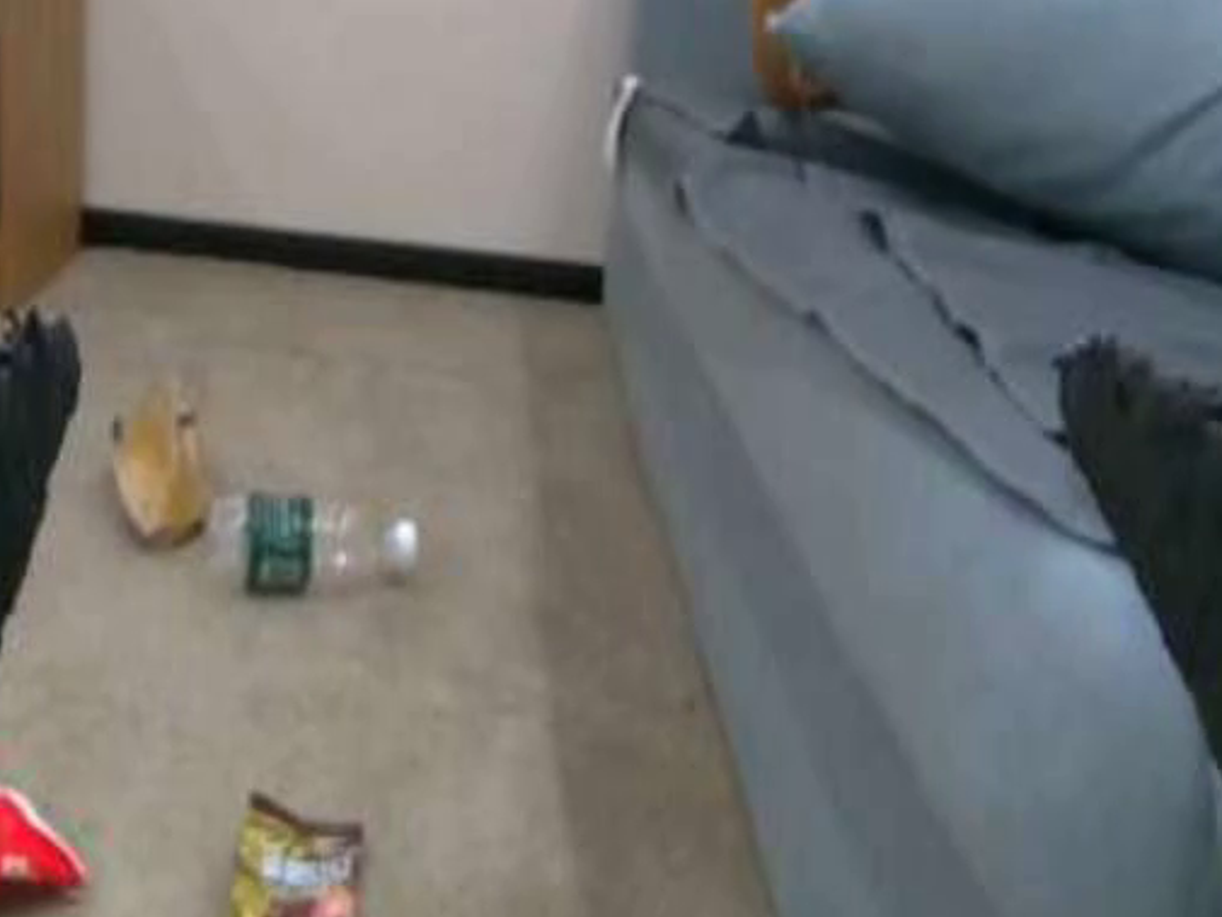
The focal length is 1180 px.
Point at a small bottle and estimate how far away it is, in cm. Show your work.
Pixel: (281, 548)
Opposite edges: (209, 544), (419, 544)
Span in pixels = 419 - 209 = 210 px
Physical span ≈ 19.6 cm
Distance = focal length · physical span / span in pixels = 1180 · 19.6 / 210 = 110.1 cm
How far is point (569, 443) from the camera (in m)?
1.369
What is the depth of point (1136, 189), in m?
0.750
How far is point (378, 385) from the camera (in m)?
1.476
